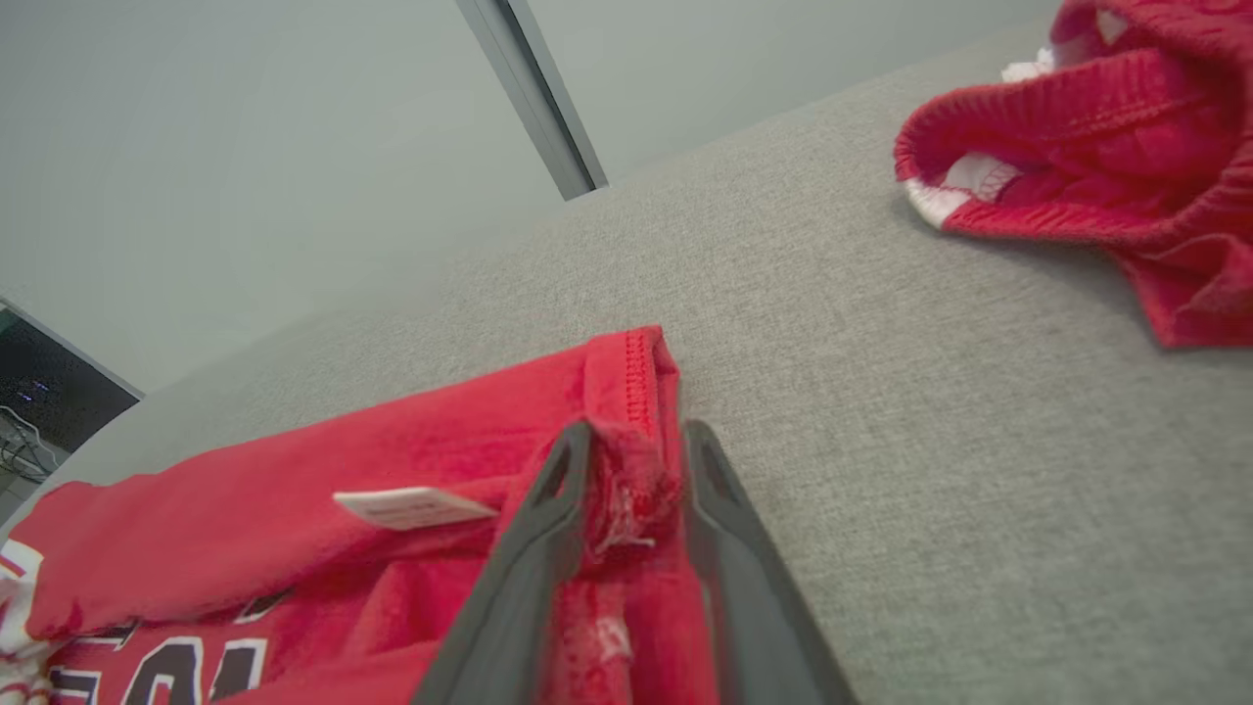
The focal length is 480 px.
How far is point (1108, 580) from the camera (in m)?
0.081
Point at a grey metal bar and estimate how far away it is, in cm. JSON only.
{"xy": [533, 98], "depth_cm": 58.6}
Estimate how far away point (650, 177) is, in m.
0.298
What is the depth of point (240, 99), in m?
0.587
